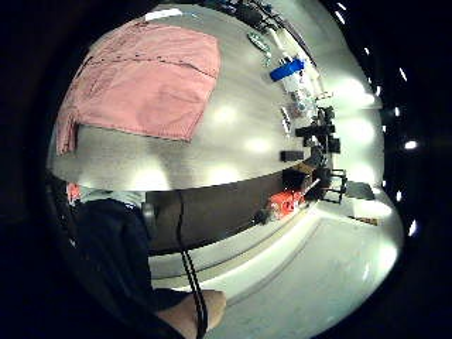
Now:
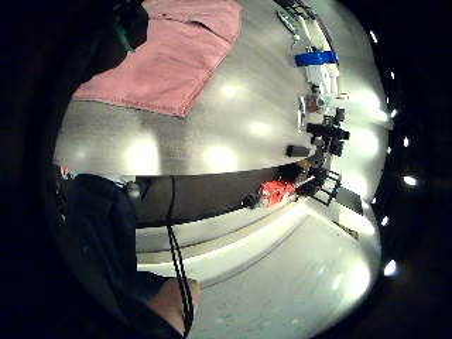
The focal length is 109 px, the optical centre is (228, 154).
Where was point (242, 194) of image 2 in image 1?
[251, 211]
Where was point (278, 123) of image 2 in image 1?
[268, 135]
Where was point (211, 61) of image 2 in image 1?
[203, 95]
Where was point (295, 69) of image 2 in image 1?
[273, 85]
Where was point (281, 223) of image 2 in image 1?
[297, 232]
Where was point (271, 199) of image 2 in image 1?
[282, 211]
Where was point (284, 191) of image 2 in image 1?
[293, 200]
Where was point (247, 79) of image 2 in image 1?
[233, 104]
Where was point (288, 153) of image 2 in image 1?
[282, 158]
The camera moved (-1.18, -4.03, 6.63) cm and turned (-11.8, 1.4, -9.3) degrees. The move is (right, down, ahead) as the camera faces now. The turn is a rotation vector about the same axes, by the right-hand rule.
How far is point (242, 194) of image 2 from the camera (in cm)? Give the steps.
In image 1: (251, 211)
Lens distortion: too large to triangulate
Estimated depth ≈ 175.3 cm
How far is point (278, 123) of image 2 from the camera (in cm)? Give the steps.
In image 1: (268, 135)
Lens distortion: too large to triangulate
Estimated depth ≈ 43.6 cm
